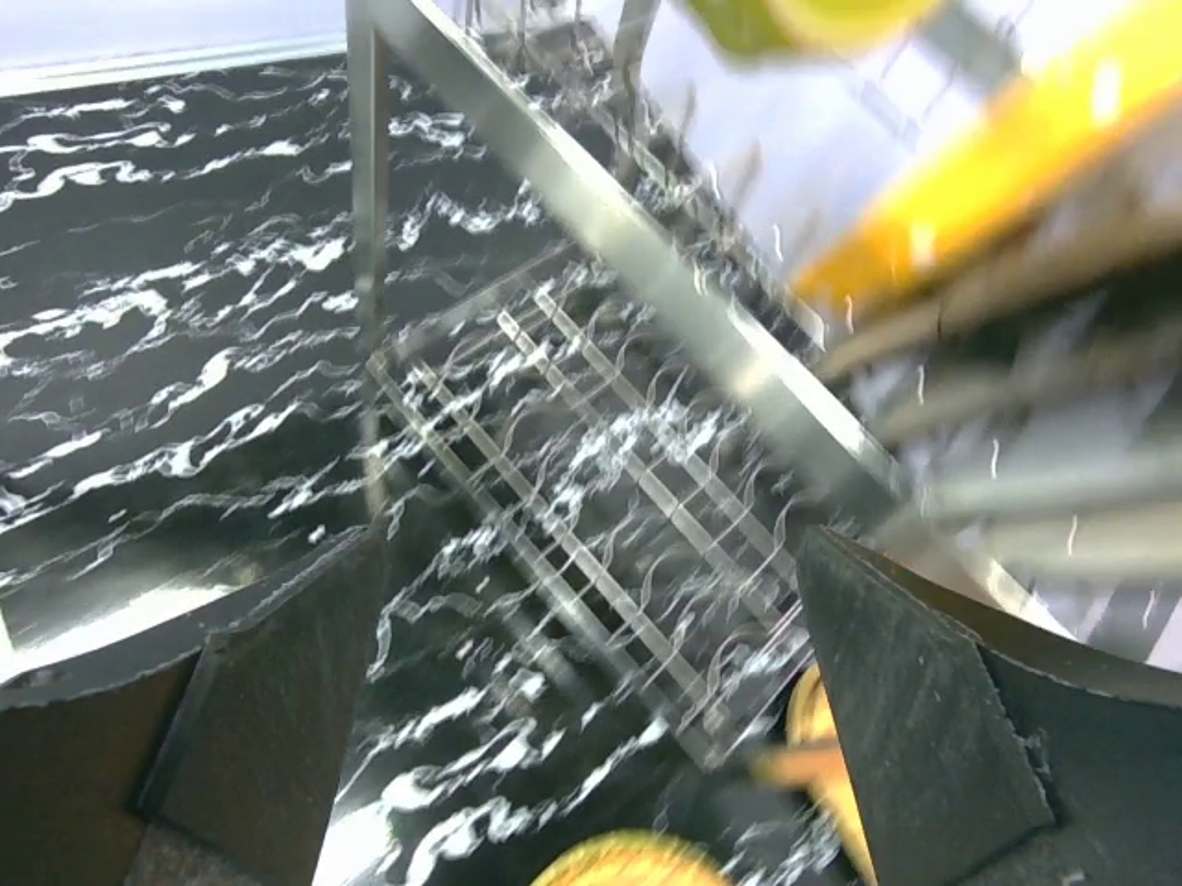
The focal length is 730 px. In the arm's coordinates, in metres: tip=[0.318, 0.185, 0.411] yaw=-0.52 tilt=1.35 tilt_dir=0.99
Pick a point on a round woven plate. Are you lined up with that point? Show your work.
Round woven plate: pixel (630, 857)
Where the gripper would land if lowered vertically: (443, 738)
Offset right in the picture ≈ 0.127 m
Offset up in the picture ≈ -0.073 m
Picture right, in the arm's axes = (cos(yaw), sin(yaw)) = (cos(-0.52), sin(-0.52)) = (0.868, -0.497)
Picture up, in the arm's axes = (-sin(yaw), cos(yaw)) = (0.497, 0.868)
Move = offset right * picture right + offset up * picture up = 0.127 * (0.868, -0.497) + (-0.073) * (0.497, 0.868) = (0.074, -0.126) m
Target = tip + move = (0.318, 0.185) + (0.074, -0.126) = (0.392, 0.059) m
Distance to move = sqrt(0.074^2 + (-0.126)^2) = 0.146 m
Lined up (within 0.02 m)? 0.146 >= 0.02, so no
